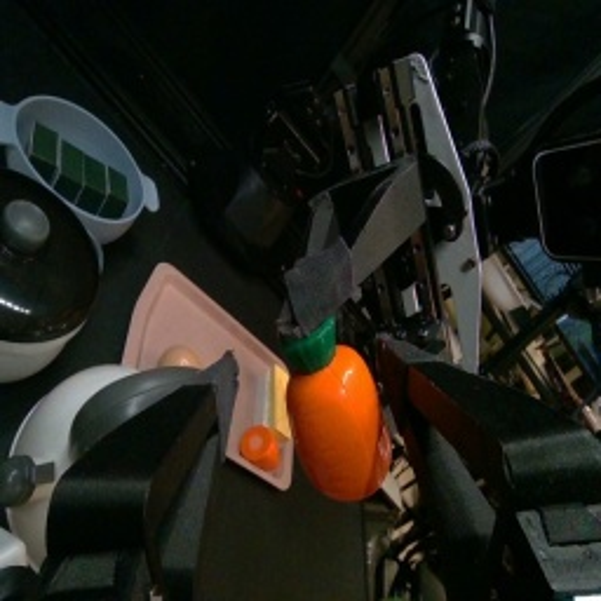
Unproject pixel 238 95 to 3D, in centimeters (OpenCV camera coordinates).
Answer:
(-10.0, -24.9, 58.2)

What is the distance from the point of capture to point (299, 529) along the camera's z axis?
40.4cm

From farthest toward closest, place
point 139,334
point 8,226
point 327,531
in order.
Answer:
point 327,531 > point 139,334 > point 8,226

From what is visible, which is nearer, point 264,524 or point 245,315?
point 264,524

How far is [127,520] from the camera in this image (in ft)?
0.23

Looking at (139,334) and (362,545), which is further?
(362,545)

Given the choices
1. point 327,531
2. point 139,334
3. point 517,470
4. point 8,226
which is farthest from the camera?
point 327,531

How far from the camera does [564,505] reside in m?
0.07

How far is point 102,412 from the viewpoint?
0.622 ft

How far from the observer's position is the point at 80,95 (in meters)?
0.44

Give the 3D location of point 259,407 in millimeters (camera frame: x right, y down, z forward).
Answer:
(-49, 91, 430)

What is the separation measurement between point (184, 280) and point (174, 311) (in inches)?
1.27

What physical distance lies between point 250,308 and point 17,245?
311 mm

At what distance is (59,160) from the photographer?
1.010ft

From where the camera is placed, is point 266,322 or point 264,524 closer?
point 264,524

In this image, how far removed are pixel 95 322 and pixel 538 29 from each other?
0.72 m

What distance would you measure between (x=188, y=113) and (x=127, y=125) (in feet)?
0.41

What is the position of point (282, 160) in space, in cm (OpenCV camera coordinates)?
(-2.8, -15.9, 54.5)

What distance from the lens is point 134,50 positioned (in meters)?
0.53

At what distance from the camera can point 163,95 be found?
55.3 centimetres

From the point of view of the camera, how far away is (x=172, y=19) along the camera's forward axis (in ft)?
1.75

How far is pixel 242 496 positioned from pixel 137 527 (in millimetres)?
321

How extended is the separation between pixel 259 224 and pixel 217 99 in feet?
0.59
